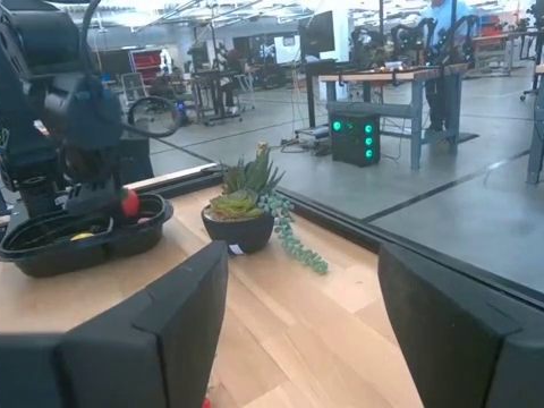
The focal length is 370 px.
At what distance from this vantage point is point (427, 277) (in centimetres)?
8.1

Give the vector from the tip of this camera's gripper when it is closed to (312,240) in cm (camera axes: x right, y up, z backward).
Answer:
(4.6, -3.4, -41.4)

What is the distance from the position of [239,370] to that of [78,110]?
308mm

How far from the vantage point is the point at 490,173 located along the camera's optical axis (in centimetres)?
284.4

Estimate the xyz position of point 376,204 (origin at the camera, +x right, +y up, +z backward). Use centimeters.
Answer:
(70.4, -0.3, -247.7)

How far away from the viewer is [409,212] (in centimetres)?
235.9

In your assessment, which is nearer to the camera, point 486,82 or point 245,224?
point 245,224

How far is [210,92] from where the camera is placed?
14.835 feet

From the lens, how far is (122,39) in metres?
4.127

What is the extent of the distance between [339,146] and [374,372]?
10.381 ft

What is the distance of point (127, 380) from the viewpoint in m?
0.047

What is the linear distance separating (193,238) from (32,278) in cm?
22.6

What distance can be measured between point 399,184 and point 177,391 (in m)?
2.919

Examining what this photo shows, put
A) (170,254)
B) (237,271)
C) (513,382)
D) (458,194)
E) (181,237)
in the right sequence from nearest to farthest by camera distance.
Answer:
(513,382), (237,271), (170,254), (181,237), (458,194)

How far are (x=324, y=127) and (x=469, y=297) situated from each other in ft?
12.029

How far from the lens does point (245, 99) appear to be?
4.609 m

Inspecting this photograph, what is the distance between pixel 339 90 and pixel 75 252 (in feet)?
11.027

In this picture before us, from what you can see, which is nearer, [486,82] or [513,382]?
[513,382]

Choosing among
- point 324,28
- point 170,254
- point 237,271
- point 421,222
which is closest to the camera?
point 237,271

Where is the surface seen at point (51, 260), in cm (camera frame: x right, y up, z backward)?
(-29.8, -7.6, -49.5)

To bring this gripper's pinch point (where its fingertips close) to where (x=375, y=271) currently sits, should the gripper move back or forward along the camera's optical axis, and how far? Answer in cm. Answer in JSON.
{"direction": "forward", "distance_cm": 32.3}

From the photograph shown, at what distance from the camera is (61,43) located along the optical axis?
41.4 cm

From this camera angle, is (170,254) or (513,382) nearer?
(513,382)

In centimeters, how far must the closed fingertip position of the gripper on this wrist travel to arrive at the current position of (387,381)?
22.6

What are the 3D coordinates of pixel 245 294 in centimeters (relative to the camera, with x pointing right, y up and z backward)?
(-3.0, -10.2, -41.9)

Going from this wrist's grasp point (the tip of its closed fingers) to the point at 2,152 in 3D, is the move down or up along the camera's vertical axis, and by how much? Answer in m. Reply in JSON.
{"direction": "up", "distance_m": 0.102}

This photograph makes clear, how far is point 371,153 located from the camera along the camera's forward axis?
10.300ft
